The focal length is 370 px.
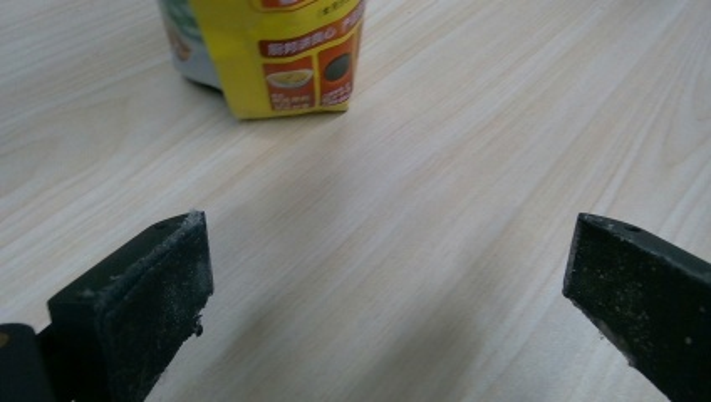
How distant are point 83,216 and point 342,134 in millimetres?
100

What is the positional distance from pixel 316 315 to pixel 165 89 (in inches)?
4.60

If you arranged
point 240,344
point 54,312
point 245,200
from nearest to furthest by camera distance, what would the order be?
point 54,312 → point 240,344 → point 245,200

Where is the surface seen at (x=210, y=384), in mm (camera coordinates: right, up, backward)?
(-43, -54, -106)

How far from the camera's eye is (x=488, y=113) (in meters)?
0.165

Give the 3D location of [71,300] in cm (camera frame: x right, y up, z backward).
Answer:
(-4.1, -1.4, -5.2)

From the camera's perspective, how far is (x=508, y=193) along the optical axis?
0.477 ft

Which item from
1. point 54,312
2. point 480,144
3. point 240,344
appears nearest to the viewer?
point 54,312

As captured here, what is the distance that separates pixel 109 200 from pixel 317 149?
7.8cm

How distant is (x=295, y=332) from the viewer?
0.375 feet

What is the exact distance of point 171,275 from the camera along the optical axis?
0.234ft

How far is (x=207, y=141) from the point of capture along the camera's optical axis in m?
0.145

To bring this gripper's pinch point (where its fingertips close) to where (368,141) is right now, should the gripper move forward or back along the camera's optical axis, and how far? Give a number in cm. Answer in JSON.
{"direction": "forward", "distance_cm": 3.8}

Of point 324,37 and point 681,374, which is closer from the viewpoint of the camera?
point 681,374

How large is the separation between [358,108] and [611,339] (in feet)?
0.399

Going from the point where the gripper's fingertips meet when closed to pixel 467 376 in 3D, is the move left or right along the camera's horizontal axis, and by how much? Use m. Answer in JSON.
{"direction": "right", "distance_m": 0.025}

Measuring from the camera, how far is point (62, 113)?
147 millimetres

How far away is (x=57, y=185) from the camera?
13.1cm

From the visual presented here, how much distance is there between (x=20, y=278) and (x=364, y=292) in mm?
111

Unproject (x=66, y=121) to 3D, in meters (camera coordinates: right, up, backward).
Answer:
(-0.116, 0.032, -0.145)

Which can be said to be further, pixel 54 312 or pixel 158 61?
pixel 158 61

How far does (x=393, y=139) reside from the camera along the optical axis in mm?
153

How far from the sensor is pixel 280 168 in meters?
0.142

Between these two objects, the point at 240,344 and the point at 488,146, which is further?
the point at 488,146

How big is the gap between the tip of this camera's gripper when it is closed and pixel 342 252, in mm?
23

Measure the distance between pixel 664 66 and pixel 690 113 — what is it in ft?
0.107

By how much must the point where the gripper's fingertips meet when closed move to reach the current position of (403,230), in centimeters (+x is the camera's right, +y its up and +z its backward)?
(0.8, -0.3, -2.1)
